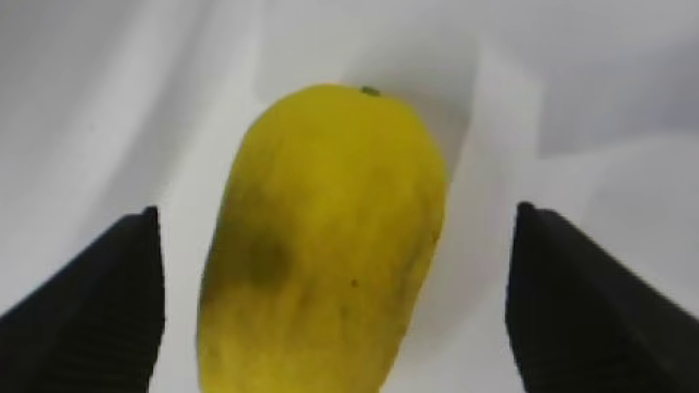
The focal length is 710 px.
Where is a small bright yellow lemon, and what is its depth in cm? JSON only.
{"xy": [321, 260], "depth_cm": 11.2}
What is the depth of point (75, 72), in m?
0.182
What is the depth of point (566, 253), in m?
0.099
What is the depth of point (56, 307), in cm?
8.7
